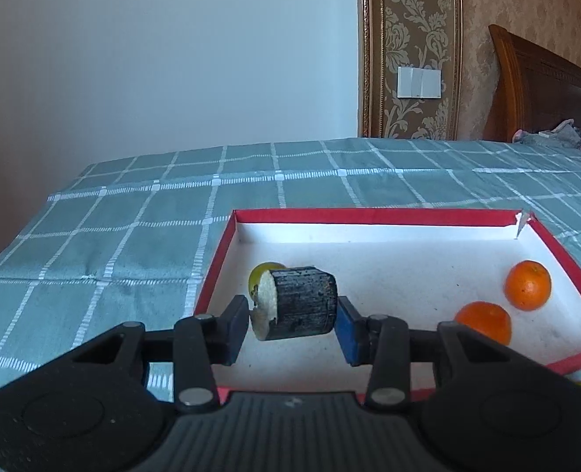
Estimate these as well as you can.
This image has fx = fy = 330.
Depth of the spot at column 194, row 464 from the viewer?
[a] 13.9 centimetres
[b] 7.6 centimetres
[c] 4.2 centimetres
[c] 4.2 centimetres

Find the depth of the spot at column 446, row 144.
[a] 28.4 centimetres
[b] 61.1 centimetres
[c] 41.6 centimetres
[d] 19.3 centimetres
[b] 61.1 centimetres

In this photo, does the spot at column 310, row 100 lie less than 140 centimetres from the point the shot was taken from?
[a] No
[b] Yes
[b] Yes

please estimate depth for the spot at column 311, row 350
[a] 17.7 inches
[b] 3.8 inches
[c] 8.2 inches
[c] 8.2 inches

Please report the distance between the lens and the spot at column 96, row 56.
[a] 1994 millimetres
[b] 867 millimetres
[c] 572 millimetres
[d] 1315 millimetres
[c] 572 millimetres

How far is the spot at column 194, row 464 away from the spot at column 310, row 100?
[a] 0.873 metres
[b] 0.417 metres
[a] 0.873 metres

